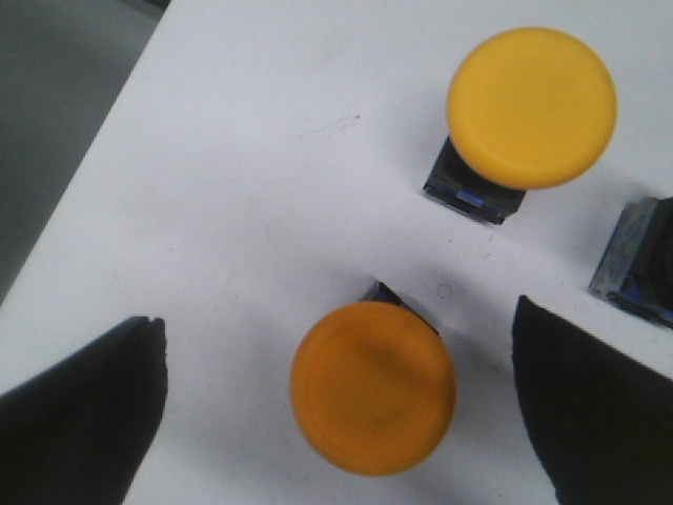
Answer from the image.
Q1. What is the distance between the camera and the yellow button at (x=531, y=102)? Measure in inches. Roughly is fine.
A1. 5 inches

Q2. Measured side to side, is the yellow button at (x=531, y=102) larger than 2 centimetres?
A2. yes

